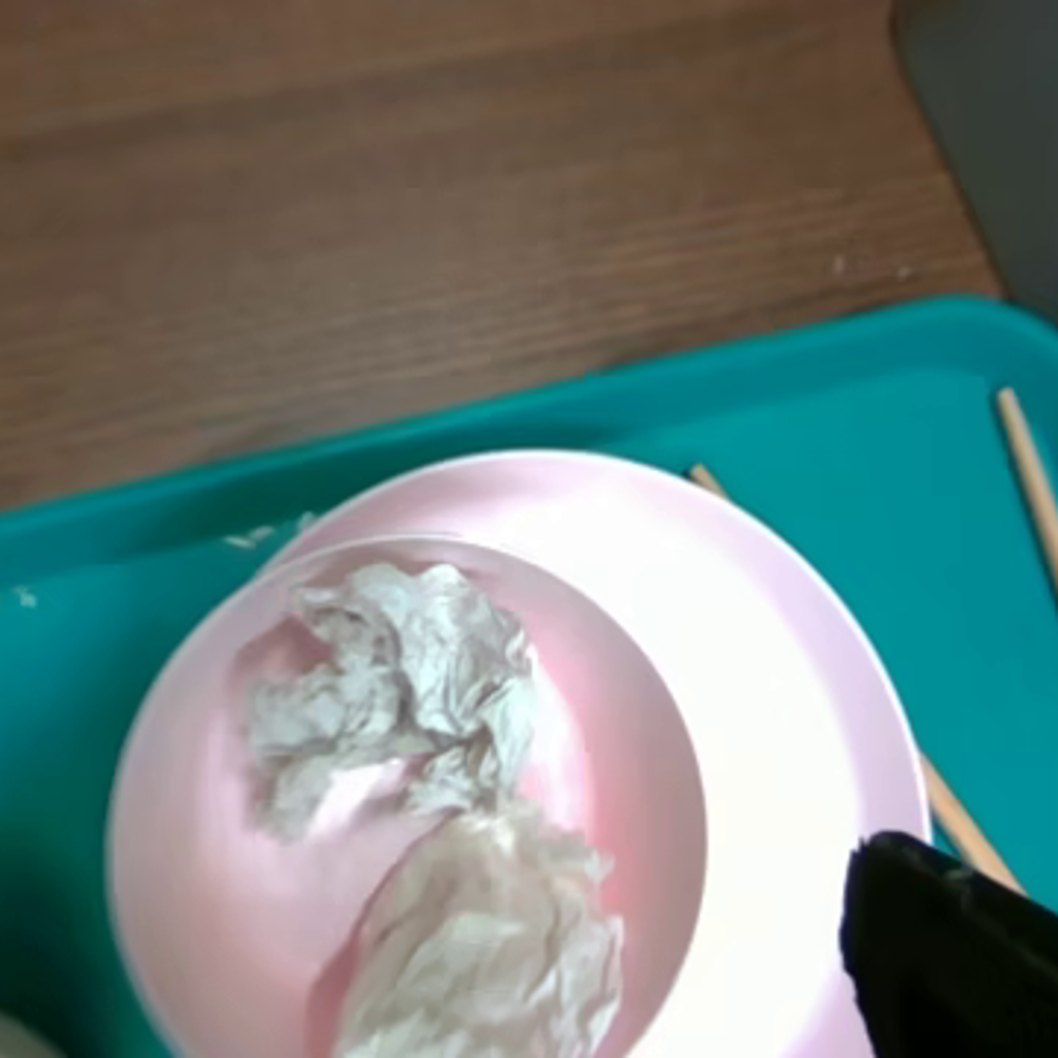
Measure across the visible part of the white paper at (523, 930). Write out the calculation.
True size ≈ 5.7 cm
Edge pixels: (360, 930), (621, 930)
Size in the image = 621 − 360 = 261 px
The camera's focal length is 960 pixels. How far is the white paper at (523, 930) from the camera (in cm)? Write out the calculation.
Depth = focal length × true size / size in the image = 960 × 5.7 / 261 = 21.0 cm
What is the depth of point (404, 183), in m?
0.263
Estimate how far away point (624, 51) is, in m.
0.277
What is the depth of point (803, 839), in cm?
24.0
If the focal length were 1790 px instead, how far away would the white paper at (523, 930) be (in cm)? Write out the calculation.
Depth = focal length × true size / size in the image = 1790 × 5.7 / 261 = 39.1 cm
